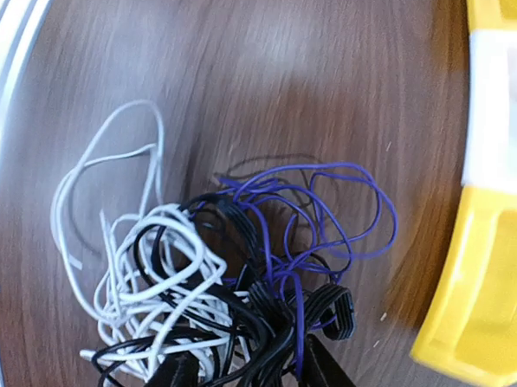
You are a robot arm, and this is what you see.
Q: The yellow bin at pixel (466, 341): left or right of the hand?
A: Right.
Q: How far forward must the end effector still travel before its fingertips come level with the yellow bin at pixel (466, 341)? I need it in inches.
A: 1.5in.
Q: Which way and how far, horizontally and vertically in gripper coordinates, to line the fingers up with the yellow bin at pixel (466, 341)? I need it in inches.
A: Right: 6.6in, then down: 3.2in.
